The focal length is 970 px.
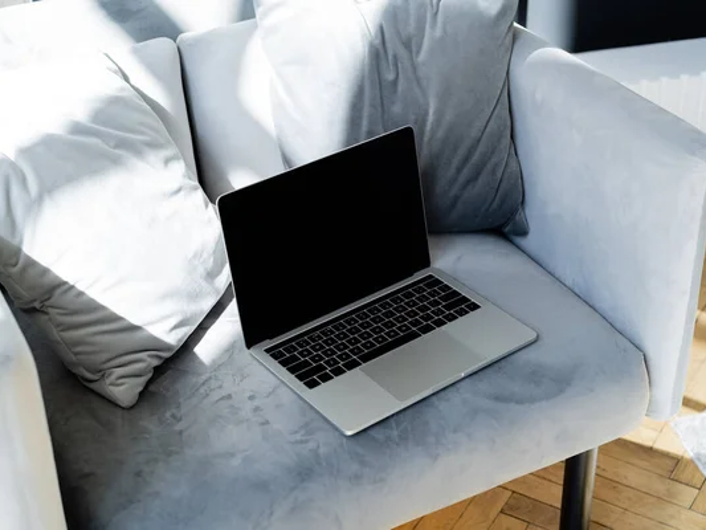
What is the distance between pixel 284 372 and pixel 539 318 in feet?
1.19

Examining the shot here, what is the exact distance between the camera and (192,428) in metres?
1.19

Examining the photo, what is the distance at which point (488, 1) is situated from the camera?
1431 millimetres

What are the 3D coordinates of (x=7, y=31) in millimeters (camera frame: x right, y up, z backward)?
(-504, 341, -1412)

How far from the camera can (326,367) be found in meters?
1.27

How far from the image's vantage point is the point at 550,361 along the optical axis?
50.1 inches

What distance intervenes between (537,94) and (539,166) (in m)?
0.11

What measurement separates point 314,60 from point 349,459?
1.94 feet

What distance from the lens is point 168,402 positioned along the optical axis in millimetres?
1230

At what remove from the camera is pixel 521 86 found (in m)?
1.47

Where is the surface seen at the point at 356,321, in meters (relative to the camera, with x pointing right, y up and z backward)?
(0.01, -0.08, -1.35)

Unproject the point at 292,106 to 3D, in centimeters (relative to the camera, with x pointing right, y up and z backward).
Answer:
(-9, 24, -144)

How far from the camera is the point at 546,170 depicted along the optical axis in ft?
4.72

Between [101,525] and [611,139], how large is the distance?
80 cm

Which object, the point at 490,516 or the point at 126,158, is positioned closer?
the point at 126,158

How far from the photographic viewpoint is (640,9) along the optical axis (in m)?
2.05

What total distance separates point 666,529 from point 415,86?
79 cm

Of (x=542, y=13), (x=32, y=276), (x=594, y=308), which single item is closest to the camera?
(x=32, y=276)

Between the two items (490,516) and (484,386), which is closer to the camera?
(484,386)

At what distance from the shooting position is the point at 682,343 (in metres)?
1.29

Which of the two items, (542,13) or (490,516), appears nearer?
(490,516)

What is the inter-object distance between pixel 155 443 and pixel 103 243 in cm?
26

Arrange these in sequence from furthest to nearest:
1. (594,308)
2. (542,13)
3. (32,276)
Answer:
(542,13)
(594,308)
(32,276)
